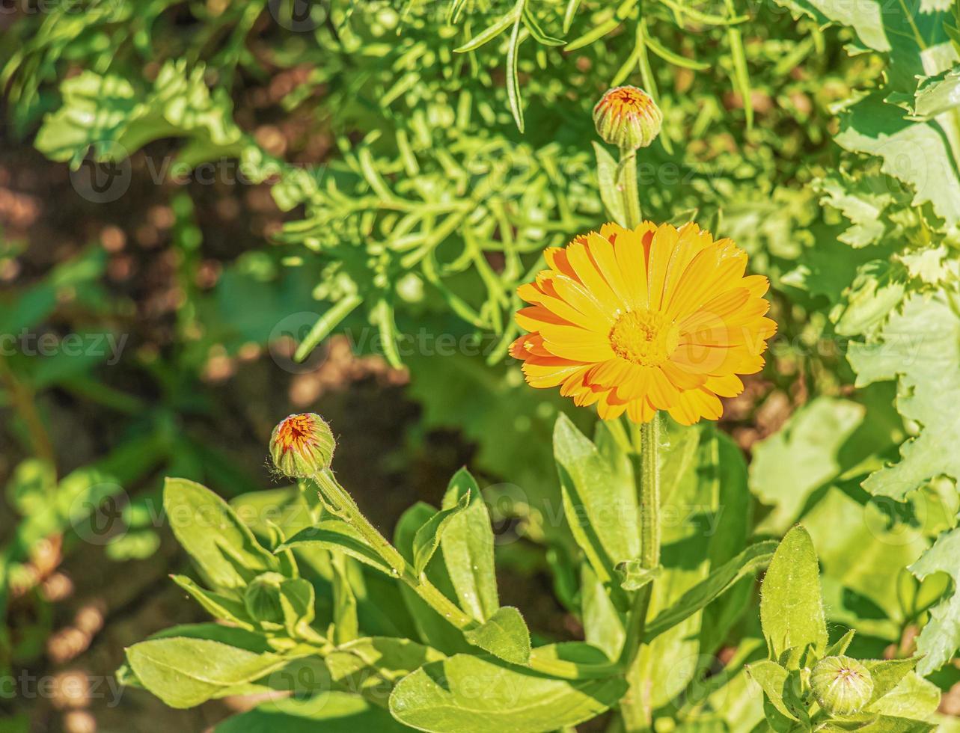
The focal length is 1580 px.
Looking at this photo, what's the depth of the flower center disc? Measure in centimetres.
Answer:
33.1 centimetres.
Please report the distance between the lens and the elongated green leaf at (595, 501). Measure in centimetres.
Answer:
36.8 centimetres.
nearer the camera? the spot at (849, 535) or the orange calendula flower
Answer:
The orange calendula flower.
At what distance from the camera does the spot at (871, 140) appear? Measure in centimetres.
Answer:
36.9 centimetres.
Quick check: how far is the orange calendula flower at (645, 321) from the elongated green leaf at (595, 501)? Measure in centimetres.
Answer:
5.3 centimetres.
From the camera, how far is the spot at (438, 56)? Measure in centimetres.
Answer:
43.8 centimetres.
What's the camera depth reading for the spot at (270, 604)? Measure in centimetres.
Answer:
35.3 centimetres.
